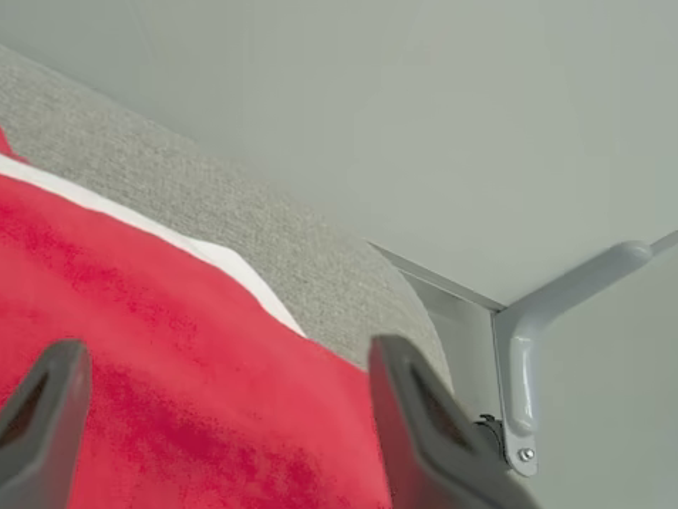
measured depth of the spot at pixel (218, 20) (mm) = 575
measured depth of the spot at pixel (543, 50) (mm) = 604
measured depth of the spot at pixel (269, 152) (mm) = 693
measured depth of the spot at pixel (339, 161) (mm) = 705
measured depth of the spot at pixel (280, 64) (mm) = 609
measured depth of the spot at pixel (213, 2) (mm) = 560
